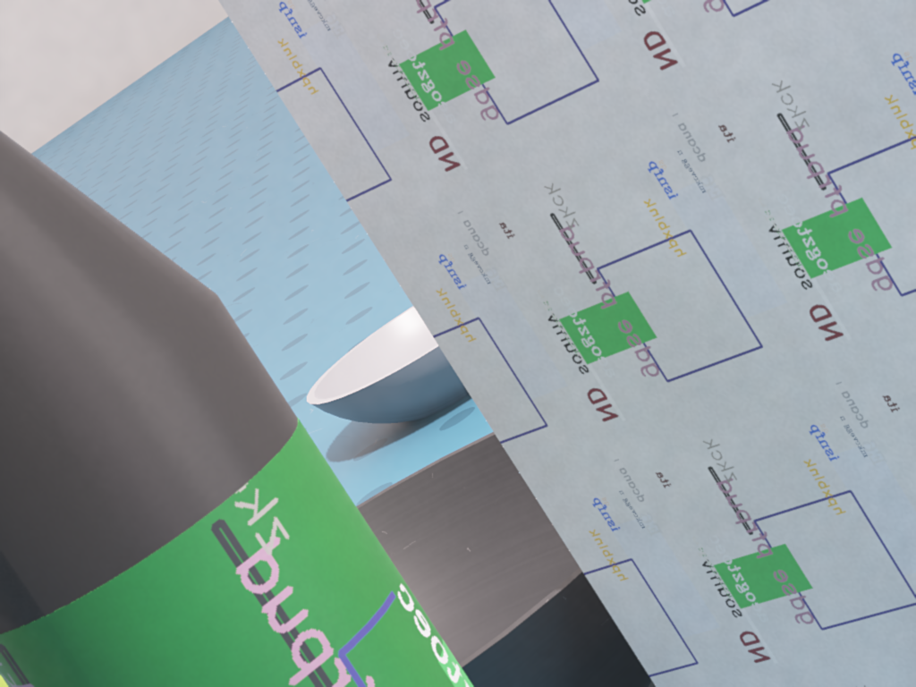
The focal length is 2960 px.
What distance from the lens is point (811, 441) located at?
19.59 inches

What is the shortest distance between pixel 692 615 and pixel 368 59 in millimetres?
116

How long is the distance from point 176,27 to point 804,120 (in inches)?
144.29

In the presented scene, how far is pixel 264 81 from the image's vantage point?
271.1 centimetres

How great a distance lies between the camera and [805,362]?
49.0cm

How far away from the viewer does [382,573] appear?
1.492ft

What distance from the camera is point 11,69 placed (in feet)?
12.745

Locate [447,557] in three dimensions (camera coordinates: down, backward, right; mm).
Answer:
(51, -698, -2)

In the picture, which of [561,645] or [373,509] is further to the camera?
[373,509]

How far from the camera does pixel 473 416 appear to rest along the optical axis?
958 millimetres

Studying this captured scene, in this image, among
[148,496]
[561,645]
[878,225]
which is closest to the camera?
[148,496]

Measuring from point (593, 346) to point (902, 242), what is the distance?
0.068 meters

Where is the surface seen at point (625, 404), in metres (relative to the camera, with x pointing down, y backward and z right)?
(0.011, -0.517, 0.029)

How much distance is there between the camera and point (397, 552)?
703 millimetres

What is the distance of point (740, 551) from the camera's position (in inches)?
20.44

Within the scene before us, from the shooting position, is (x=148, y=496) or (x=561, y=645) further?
(x=561, y=645)

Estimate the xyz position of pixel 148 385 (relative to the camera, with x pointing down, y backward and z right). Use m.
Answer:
(0.006, -0.431, -0.045)

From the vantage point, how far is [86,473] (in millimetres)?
428

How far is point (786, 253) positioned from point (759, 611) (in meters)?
0.076

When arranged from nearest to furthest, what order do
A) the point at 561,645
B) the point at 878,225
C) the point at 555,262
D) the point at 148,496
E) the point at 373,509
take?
1. the point at 148,496
2. the point at 878,225
3. the point at 555,262
4. the point at 561,645
5. the point at 373,509

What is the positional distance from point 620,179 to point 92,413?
10.9 centimetres
